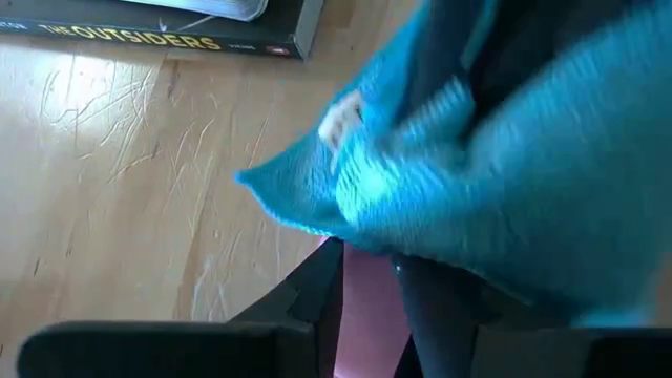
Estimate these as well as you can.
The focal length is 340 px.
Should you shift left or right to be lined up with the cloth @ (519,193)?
Right.
